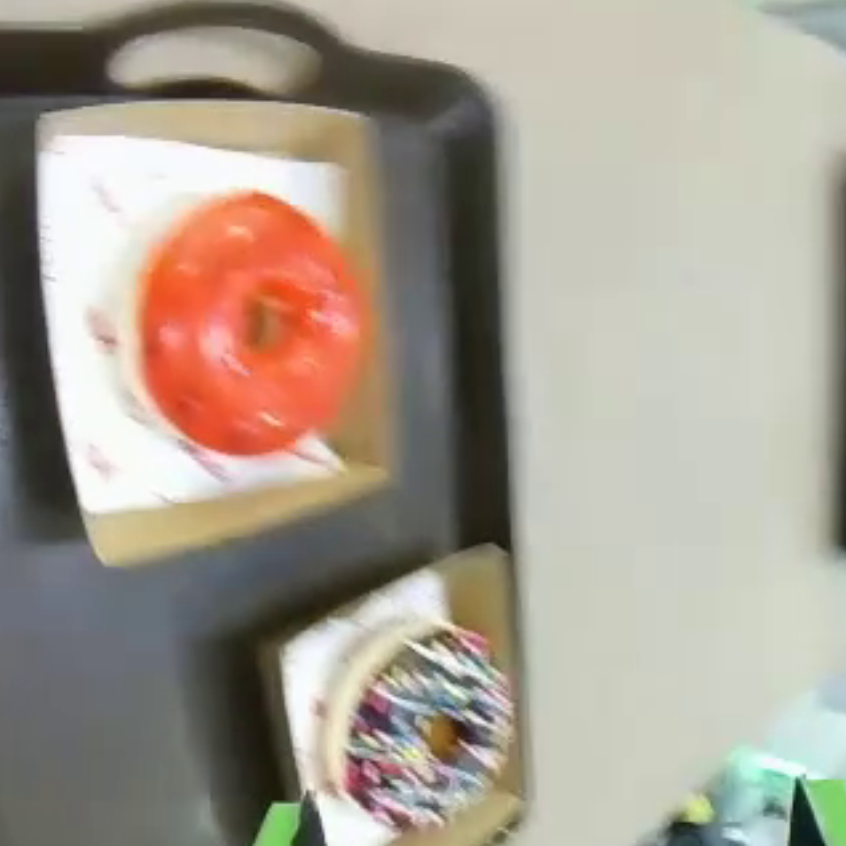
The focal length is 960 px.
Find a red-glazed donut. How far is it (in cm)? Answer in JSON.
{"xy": [251, 315], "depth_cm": 31.2}
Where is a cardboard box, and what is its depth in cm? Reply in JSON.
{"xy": [472, 589], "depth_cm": 44.0}
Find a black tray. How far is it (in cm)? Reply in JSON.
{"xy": [86, 695], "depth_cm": 31.7}
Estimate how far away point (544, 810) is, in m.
0.555
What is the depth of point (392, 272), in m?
0.411
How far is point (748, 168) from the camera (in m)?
0.656
